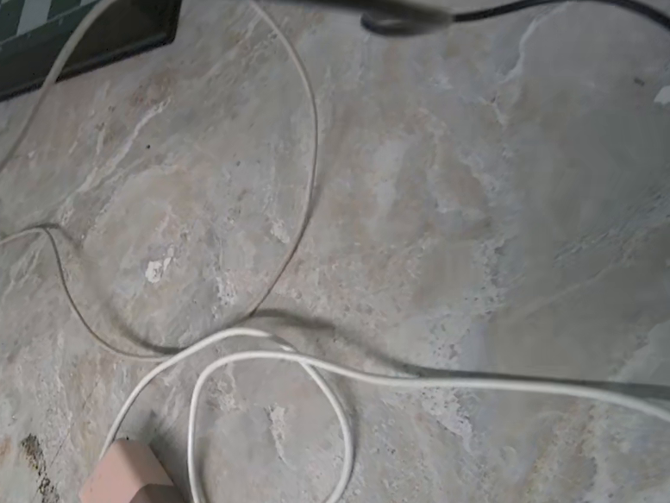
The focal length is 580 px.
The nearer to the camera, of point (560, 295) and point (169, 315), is point (560, 295).
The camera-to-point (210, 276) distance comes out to 309 mm.
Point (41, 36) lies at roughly 395 mm from the camera.
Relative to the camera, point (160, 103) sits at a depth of 369 mm.
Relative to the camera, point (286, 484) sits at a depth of 259 mm.
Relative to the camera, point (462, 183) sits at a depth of 268 mm.
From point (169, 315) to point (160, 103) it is 138 mm.
